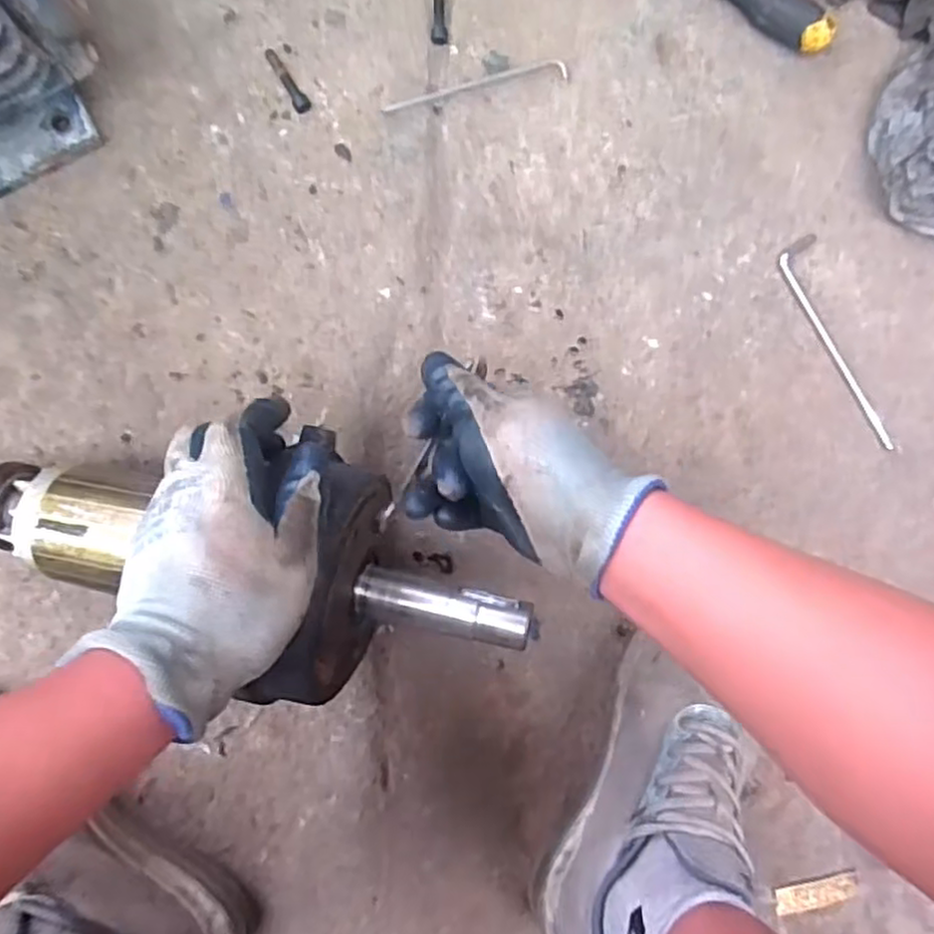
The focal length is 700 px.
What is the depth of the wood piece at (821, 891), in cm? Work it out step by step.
Edge pixels: (774, 904), (858, 885)
Actual size ≈ 7.5 cm
Apparent size = √((858 − 774)² + (904 − 885)²) = 86 px
Distance = focal length × actual size / apparent size = 700 × 7.5 / 86 = 61.0 cm
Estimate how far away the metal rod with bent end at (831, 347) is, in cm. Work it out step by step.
Edge pixels: (805, 235), (886, 450)
Actual size ≈ 18.9 cm
Apparent size = √((886 − 805)² + (450 − 235)²) = 230 px
Distance = focal length × actual size / apparent size = 700 × 18.9 / 230 = 57.5 cm
